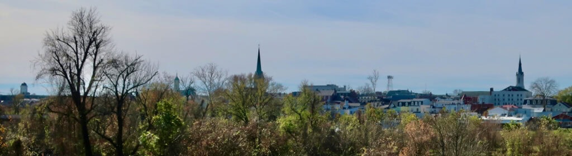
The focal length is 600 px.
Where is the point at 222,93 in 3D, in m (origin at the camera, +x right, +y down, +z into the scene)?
(-5.36, 1.35, 50.56)

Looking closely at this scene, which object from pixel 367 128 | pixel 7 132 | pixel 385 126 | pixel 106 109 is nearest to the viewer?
pixel 7 132

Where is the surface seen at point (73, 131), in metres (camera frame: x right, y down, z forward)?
(-8.66, 2.20, 24.38)

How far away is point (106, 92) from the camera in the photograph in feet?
80.7

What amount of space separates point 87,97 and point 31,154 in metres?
3.50

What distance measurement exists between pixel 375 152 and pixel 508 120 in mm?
49321

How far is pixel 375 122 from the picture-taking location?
36062 millimetres

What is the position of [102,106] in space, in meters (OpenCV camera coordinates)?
(-7.78, 1.22, 25.36)

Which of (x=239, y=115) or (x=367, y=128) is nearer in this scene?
(x=367, y=128)

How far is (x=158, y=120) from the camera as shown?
20.9m

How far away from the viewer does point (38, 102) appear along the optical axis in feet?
91.0

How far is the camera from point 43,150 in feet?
84.1

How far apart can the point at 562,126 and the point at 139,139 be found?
6295cm

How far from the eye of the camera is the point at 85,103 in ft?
77.4

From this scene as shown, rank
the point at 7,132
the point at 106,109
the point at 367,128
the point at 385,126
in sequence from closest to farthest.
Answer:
1. the point at 7,132
2. the point at 106,109
3. the point at 367,128
4. the point at 385,126

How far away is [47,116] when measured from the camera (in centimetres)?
2639

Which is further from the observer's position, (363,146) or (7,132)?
(363,146)

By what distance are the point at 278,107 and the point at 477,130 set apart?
2466 cm

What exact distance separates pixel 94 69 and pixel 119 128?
2.69m

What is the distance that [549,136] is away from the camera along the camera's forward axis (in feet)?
101

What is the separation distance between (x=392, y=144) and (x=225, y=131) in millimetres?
7120

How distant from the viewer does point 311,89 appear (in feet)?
179

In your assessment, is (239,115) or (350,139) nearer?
(350,139)
